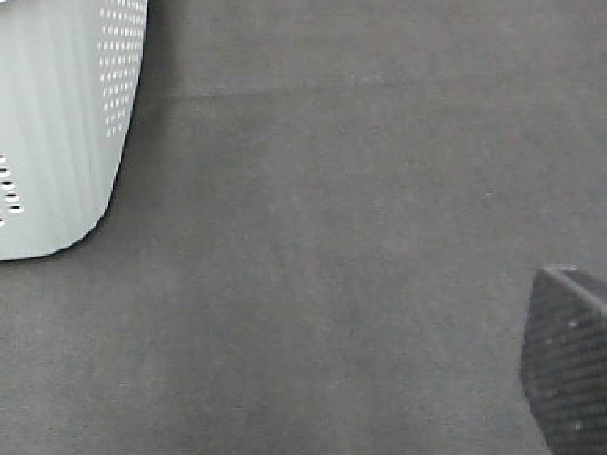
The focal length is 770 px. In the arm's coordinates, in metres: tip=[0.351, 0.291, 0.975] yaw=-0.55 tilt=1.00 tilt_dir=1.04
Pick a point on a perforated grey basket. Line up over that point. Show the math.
Perforated grey basket: pixel (16, 123)
Where the gripper would land: below the picture
Offset right in the picture ≈ -0.079 m
Offset up in the picture ≈ 0.137 m
Picture right, in the arm's axes = (cos(yaw), sin(yaw)) = (cos(-0.55), sin(-0.55)) = (0.853, -0.523)
Picture up, in the arm's axes = (-sin(yaw), cos(yaw)) = (0.523, 0.853)
Move = offset right × picture right + offset up × picture up = -0.079 × (0.853, -0.523) + 0.137 × (0.523, 0.853) = (0.004, 0.158) m
New position = tip + move = (0.351, 0.291) + (0.004, 0.158) = (0.355, 0.449) m
Distance to move = √(0.004² + 0.158²) = 0.158 m
Already lined up (within 0.02 m)? 0.158 ≥ 0.02, so no
